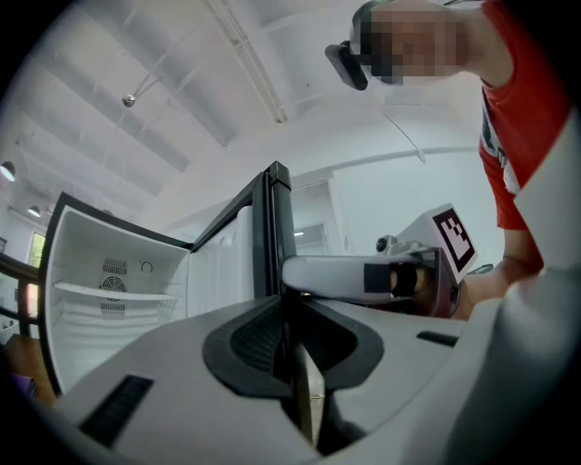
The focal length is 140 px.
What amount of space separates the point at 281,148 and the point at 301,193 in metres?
2.154

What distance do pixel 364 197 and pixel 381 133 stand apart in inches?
37.62

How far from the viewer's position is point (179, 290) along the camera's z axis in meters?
0.365

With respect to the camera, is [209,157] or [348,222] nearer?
[348,222]

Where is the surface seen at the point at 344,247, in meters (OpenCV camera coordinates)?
(0.792, 0.230, 1.928)

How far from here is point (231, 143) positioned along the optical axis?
7.328 feet

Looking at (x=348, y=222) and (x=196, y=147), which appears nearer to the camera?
(x=348, y=222)

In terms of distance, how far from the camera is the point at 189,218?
2048mm

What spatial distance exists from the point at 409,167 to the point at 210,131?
3080 millimetres

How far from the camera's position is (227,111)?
70.34 inches

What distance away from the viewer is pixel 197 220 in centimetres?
215.0

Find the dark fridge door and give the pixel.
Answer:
(277, 228)

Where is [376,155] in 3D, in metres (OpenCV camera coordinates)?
(0.922, -0.821, 1.225)

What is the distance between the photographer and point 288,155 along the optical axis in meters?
1.608

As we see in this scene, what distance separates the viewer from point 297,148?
5.254 ft

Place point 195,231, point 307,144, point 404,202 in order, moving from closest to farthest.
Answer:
point 404,202, point 307,144, point 195,231

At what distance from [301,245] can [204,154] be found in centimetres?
525.6

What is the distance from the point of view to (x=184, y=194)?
229.9cm

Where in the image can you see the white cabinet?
[110,273]
